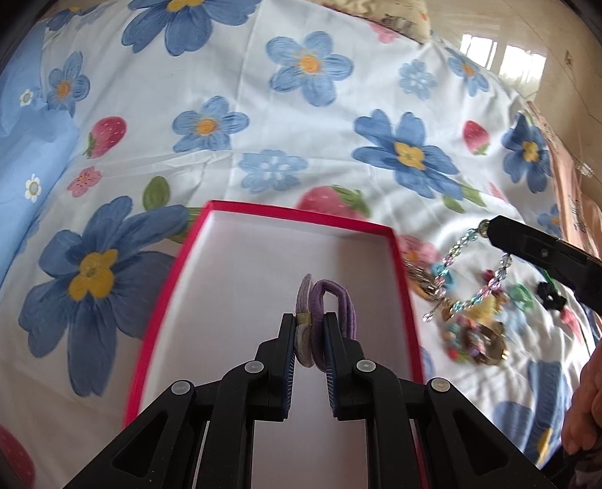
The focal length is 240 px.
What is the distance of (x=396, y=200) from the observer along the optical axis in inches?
14.43

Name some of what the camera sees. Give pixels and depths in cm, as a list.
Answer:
- bed [344,119]: 45.5 cm

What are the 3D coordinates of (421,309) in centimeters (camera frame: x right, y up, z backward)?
(13.4, -7.1, -23.8)

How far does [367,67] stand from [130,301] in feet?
1.890

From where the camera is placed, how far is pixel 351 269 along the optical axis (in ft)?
0.809

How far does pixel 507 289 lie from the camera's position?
0.269 meters

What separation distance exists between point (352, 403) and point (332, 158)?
415 mm

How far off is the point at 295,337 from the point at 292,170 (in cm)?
32.2

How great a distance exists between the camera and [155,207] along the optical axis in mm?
302

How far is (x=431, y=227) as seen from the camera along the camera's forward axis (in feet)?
1.088

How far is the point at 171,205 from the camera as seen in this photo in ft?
1.005

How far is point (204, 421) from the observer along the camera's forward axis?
6.0 cm

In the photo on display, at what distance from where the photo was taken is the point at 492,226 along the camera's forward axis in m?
0.108

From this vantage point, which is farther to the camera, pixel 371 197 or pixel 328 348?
pixel 371 197

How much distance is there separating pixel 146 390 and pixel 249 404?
0.415 feet

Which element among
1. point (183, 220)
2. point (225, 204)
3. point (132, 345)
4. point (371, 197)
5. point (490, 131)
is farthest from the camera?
point (490, 131)

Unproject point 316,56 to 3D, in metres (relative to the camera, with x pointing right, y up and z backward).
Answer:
(0.026, 0.371, -0.371)

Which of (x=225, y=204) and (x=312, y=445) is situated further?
(x=225, y=204)
